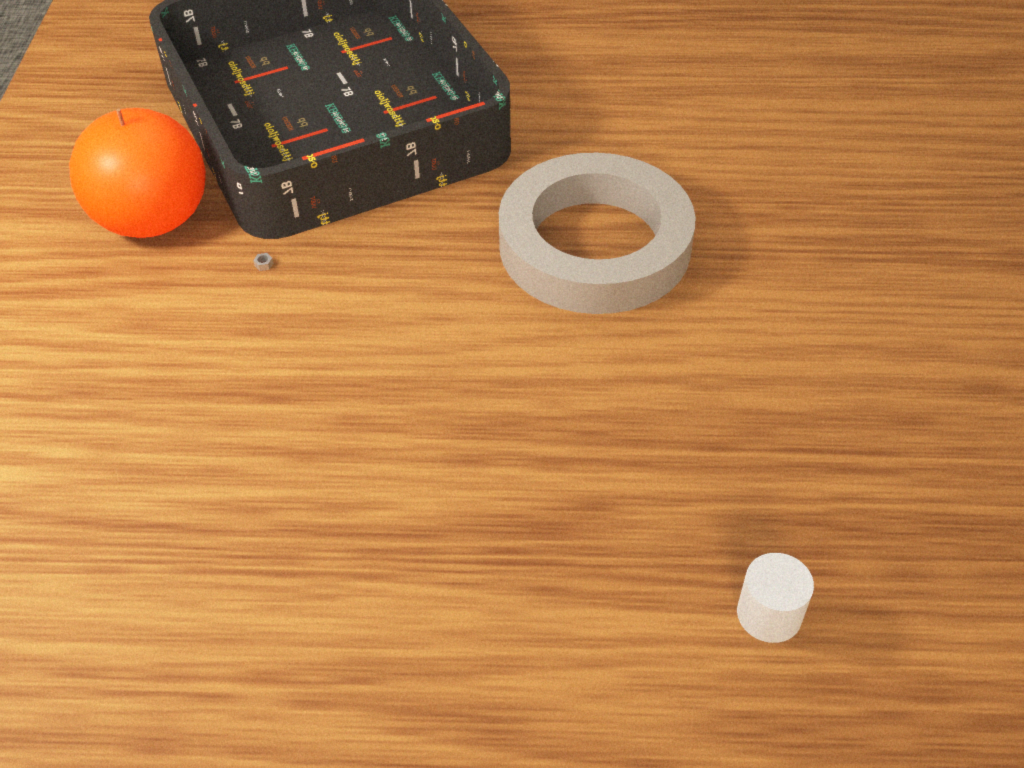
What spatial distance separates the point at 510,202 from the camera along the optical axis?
69.5cm

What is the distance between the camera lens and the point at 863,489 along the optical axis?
1.928 ft

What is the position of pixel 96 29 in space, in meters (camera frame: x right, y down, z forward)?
(-0.306, -0.261, 0.861)

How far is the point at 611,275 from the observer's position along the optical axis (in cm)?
65.5

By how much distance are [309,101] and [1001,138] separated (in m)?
0.462

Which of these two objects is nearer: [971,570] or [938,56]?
[971,570]

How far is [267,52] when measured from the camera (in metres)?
0.835

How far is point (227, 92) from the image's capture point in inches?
31.67

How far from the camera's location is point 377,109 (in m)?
0.790

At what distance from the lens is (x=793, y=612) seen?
1.683ft

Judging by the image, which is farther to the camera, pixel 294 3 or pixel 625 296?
pixel 294 3

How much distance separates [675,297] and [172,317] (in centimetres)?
29.0

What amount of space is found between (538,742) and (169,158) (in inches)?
15.34

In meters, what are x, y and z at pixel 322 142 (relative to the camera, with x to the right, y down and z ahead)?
(-0.124, -0.159, 0.768)

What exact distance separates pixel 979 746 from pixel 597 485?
0.209 meters

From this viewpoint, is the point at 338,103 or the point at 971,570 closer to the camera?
the point at 971,570

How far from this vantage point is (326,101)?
797 millimetres
